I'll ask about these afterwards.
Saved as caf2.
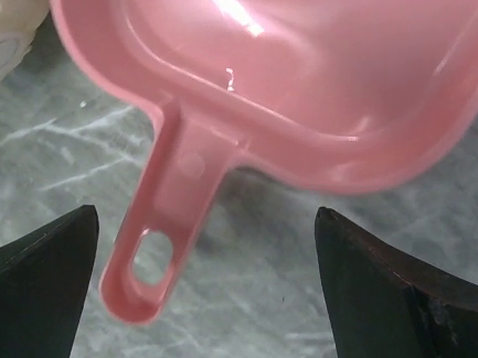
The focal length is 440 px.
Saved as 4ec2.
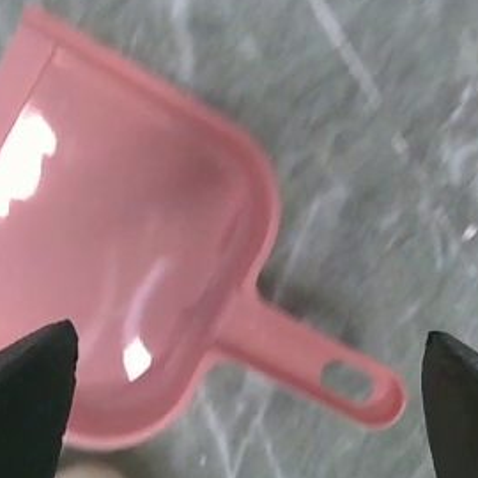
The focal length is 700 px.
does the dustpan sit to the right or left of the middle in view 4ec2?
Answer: Left.
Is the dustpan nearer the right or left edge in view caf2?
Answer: Right.
